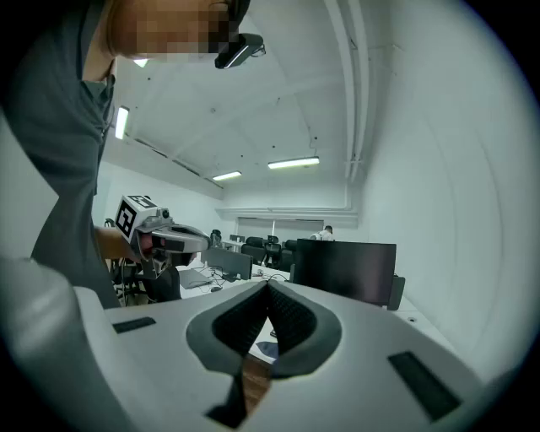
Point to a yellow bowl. Not in view.
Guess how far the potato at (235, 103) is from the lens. No potato visible.
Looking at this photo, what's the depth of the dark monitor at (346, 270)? About 0.67 m.
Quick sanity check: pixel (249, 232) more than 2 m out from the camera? Yes.
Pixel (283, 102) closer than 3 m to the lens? Yes.
